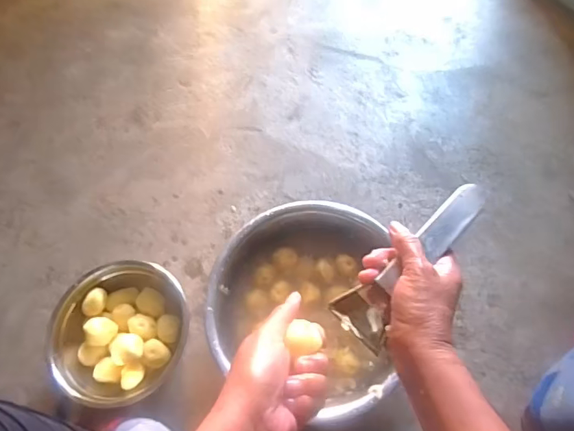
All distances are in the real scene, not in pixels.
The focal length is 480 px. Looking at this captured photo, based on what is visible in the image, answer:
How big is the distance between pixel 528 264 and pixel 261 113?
519mm

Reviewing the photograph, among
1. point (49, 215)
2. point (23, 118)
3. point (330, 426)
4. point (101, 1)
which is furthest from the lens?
point (101, 1)

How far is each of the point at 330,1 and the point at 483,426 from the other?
2.900 ft

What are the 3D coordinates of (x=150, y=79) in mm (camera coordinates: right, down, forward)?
(-263, -264, 920)

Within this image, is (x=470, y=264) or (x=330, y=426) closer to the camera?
(x=330, y=426)

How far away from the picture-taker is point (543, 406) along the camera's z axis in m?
0.604

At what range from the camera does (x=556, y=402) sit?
1.918ft

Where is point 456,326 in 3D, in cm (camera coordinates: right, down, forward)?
(25.3, 16.4, 71.6)

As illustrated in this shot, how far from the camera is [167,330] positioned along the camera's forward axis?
711mm

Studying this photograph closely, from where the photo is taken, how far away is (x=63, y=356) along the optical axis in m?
0.679

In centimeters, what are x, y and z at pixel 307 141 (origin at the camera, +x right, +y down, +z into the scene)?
(3.8, -13.3, 85.2)

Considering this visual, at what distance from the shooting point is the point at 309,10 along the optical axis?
985 millimetres

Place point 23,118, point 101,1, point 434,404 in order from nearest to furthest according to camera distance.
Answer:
point 434,404 → point 23,118 → point 101,1

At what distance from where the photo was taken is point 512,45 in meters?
0.902

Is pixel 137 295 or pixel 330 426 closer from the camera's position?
pixel 330 426

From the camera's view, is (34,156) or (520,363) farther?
(34,156)

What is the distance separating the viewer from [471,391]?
367 mm

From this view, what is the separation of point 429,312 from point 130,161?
631 mm

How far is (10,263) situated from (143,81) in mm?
397

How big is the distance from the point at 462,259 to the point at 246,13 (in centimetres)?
66.4

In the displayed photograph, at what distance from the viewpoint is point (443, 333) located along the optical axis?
39.2 cm

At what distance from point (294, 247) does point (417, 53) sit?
486 mm

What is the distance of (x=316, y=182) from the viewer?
82.1 centimetres
